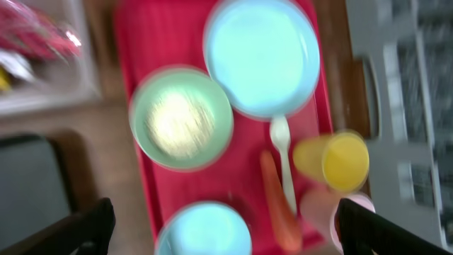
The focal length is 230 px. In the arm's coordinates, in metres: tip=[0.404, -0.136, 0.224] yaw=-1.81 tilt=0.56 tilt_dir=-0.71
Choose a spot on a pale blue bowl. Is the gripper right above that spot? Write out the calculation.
Pale blue bowl: at (207, 230)
Going straight down, the gripper lands at: (182, 160)
Offset right in the image ≈ 0.037 m
Offset up in the image ≈ -0.102 m
Image right, in the arm's axes = (cos(yaw), sin(yaw)) = (cos(-1.81), sin(-1.81)) = (-0.237, -0.972)
Image up, in the arm's axes = (-sin(yaw), cos(yaw)) = (0.972, -0.237)
Move = offset right × image right + offset up × image up = 0.037 × (-0.237, -0.972) + (-0.102) × (0.972, -0.237) = (-0.108, -0.012) m
Goal = tip + move = (0.404, -0.136) + (-0.108, -0.012) = (0.296, -0.148) m
Distance to move = √((-0.108)² + (-0.012)²) = 0.109 m
Lined up (within 0.02 m)? 0.109 ≥ 0.02, so no
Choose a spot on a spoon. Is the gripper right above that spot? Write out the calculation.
Spoon: at (280, 135)
Going straight down, the gripper lands at: (182, 160)
Offset right in the image ≈ 0.149 m
Offset up in the image ≈ 0.032 m
Image right, in the arm's axes = (cos(yaw), sin(yaw)) = (cos(-1.81), sin(-1.81)) = (-0.237, -0.972)
Image up, in the arm's axes = (-sin(yaw), cos(yaw)) = (0.972, -0.237)
Move = offset right × image right + offset up × image up = 0.149 × (-0.237, -0.972) + 0.032 × (0.972, -0.237) = (-0.004, -0.152) m
Goal = tip + move = (0.404, -0.136) + (-0.004, -0.152) = (0.400, -0.288) m
Distance to move = √((-0.004)² + (-0.152)²) = 0.152 m
Lined up (within 0.02 m)? 0.152 ≥ 0.02, so no
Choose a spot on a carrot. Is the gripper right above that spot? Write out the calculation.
Carrot: at (284, 220)
Going straight down, the gripper lands at: (182, 160)
Offset right in the image ≈ 0.145 m
Offset up in the image ≈ -0.089 m
Image right, in the arm's axes = (cos(yaw), sin(yaw)) = (cos(-1.81), sin(-1.81)) = (-0.237, -0.972)
Image up, in the arm's axes = (-sin(yaw), cos(yaw)) = (0.972, -0.237)
Move = offset right × image right + offset up × image up = 0.145 × (-0.237, -0.972) + (-0.089) × (0.972, -0.237) = (-0.121, -0.120) m
Goal = tip + move = (0.404, -0.136) + (-0.121, -0.120) = (0.283, -0.256) m
Distance to move = √((-0.121)² + (-0.120)²) = 0.170 m
Lined up (within 0.02 m)? 0.170 ≥ 0.02, so no
